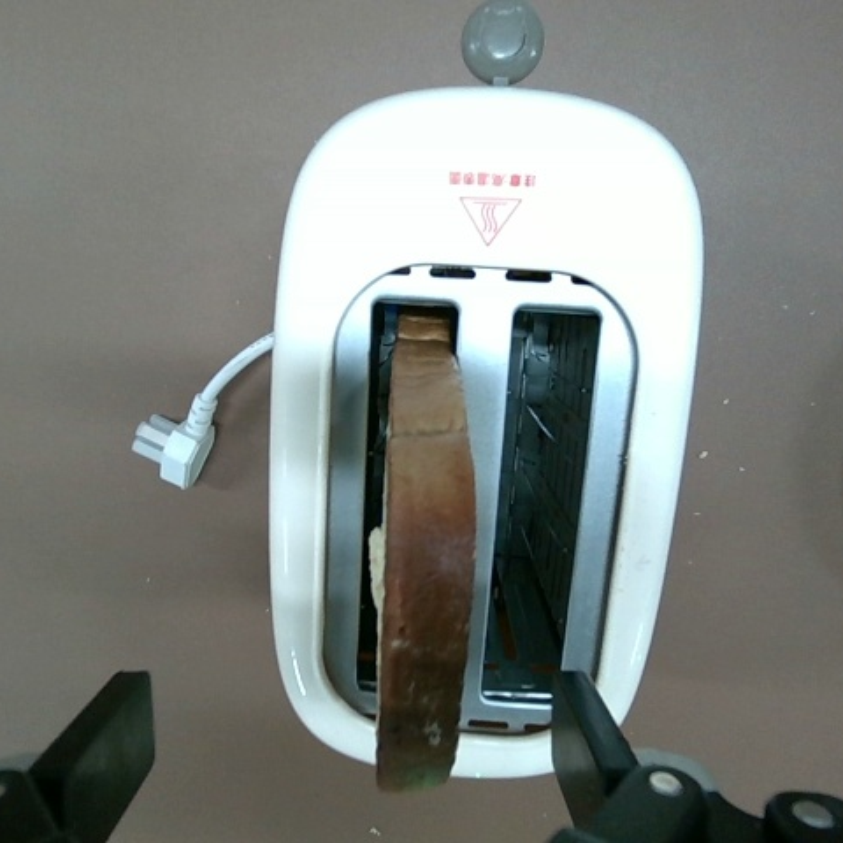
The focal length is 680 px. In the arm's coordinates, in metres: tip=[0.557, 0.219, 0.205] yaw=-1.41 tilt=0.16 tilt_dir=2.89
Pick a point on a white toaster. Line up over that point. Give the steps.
White toaster: at (324, 352)
Spot straight below the gripper: (376, 581)
Error right in the image ≈ -0.012 m
Error up in the image ≈ 0.074 m
Image right, in the arm's axes = (cos(yaw), sin(yaw)) = (cos(-1.41), sin(-1.41)) = (0.160, -0.987)
Image up, in the arm's axes = (-sin(yaw), cos(yaw)) = (0.987, 0.160)
Move = error right × image right + error up × image up = -0.012 × (0.160, -0.987) + 0.074 × (0.987, 0.160) = (0.071, 0.024) m
New position = tip + move = (0.557, 0.219) + (0.071, 0.024) = (0.628, 0.243) m
Distance to move = √(0.071² + 0.024²) = 0.075 m
Lined up to begin with (within 0.02 m)? 0.075 ≥ 0.02, so no
